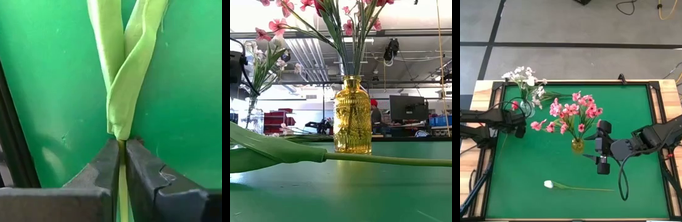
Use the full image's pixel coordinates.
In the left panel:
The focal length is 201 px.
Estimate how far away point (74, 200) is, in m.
0.035
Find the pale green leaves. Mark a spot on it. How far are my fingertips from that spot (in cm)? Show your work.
Where the fingertips would meet: pixel (121, 148), depth ≈ 11.0 cm
Pale green leaves: pixel (124, 73), depth ≈ 9.7 cm
Forward = object depth - fingertip depth = 9.7 - 11.0 = -1.3 cm
Right of the fingertips ≈ 0.1 cm
Down from the fingertips ≈ -3.8 cm
Straight-line distance = sqrt(forward^2 + right^2 + down^2) = sqrt((-1.3)^2 + 0.1^2 + (-3.8)^2) = 4.0 cm
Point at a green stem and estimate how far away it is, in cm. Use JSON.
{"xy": [120, 143], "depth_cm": 10.1}
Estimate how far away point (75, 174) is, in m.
0.114
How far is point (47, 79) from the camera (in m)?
0.110
